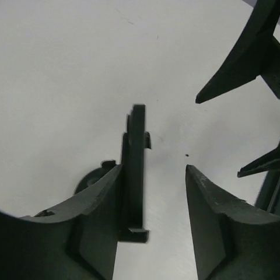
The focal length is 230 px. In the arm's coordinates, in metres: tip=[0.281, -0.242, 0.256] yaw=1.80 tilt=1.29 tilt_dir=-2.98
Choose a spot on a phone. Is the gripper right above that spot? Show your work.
Phone: at (138, 175)
Spot straight below the gripper: (127, 210)
Offset right in the image ≈ -0.013 m (as if seen from straight overhead; perspective puts the point's pixel right of the landing spot)
Offset up in the image ≈ -0.008 m (as if seen from straight overhead; perspective puts the point's pixel above the landing spot)
Image right, in the arm's axes = (cos(yaw), sin(yaw)) = (cos(1.80), sin(1.80)) = (-0.227, 0.974)
Image up, in the arm's axes = (-sin(yaw), cos(yaw)) = (-0.974, -0.227)
Move = offset right × image right + offset up × image up = -0.013 × (-0.227, 0.974) + (-0.008) × (-0.974, -0.227) = (0.011, -0.011) m
New position = tip + move = (0.281, -0.242) + (0.011, -0.011) = (0.292, -0.253) m
Distance to move = √(0.011² + (-0.011)²) = 0.016 m
Lined up (within 0.02 m)? 0.016 < 0.02, so yes
